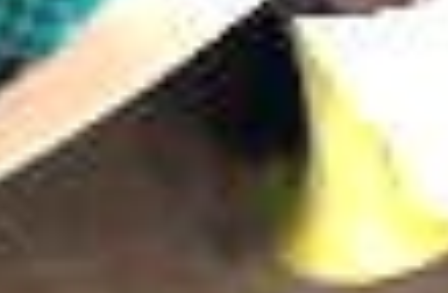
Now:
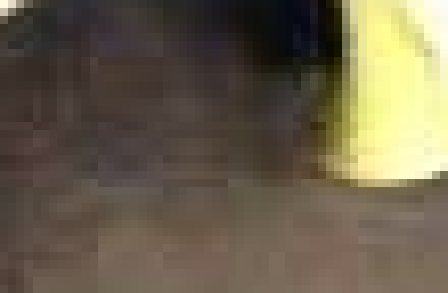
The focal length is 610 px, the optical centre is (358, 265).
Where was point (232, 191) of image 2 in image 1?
[178, 270]
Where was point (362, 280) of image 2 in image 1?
out of view
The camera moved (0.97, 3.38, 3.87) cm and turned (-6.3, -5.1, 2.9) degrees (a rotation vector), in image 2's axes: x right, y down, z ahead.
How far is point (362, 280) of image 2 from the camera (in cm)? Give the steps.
Match in image 1: out of view, so can't triangulate
Depth ≈ 132.6 cm
